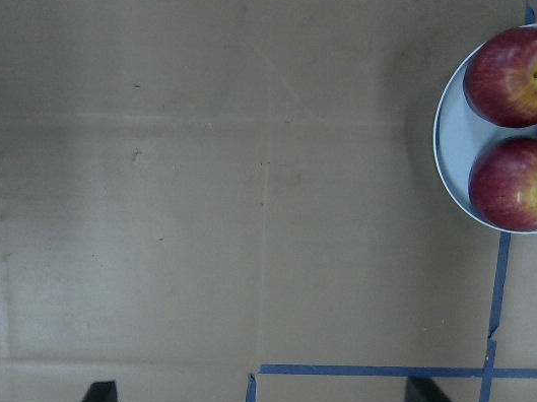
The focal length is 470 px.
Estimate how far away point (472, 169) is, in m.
0.422
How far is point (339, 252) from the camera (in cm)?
44.8
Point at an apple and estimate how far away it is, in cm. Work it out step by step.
Position in the image: (504, 82)
Edge pixels: (504, 31), (504, 126)
Size in pixels = 126 - 31 = 95 px
Actual size ≈ 7.4 cm
Depth = focal length * actual size / size in pixels = 470 * 7.4 / 95 = 36.6 cm
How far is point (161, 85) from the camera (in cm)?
42.2
